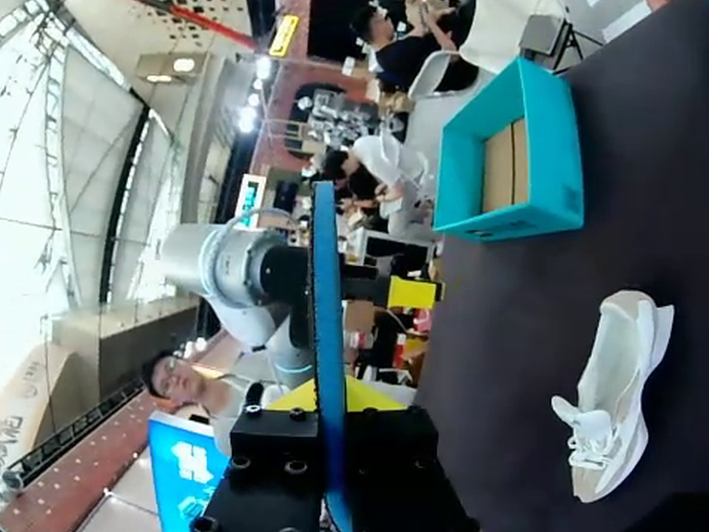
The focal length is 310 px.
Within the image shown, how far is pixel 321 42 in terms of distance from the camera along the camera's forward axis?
196.94 inches

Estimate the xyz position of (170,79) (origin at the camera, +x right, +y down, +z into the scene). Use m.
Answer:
(-3.715, -3.847, 4.754)

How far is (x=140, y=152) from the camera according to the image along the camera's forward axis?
4.935m

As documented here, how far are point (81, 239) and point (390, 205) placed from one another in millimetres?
5083

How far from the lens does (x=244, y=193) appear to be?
6688 mm

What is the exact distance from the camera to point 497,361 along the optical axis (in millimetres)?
622

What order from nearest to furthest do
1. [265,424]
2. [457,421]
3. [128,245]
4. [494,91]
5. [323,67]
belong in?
1. [265,424]
2. [494,91]
3. [457,421]
4. [128,245]
5. [323,67]

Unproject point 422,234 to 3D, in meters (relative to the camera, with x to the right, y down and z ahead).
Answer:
(0.576, -0.267, 2.587)

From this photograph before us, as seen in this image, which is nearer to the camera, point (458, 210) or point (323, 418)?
point (323, 418)

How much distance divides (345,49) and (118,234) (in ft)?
18.626

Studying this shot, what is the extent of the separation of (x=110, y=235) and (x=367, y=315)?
16.890 ft

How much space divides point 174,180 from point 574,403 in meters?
6.970

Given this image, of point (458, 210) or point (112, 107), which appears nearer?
point (458, 210)

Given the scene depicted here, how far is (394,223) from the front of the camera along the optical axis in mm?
2404

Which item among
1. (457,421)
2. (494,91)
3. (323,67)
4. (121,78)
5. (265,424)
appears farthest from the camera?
(323,67)

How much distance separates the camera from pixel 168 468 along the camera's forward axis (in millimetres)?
1118

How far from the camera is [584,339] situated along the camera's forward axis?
1.298 ft

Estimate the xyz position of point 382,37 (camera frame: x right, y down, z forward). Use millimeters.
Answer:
(189, -1343, 1488)

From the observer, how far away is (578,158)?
43.3 cm

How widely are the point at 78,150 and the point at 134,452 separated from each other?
4.557 metres

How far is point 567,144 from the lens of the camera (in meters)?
0.427

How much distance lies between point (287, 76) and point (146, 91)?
3051mm

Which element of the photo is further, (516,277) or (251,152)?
(251,152)
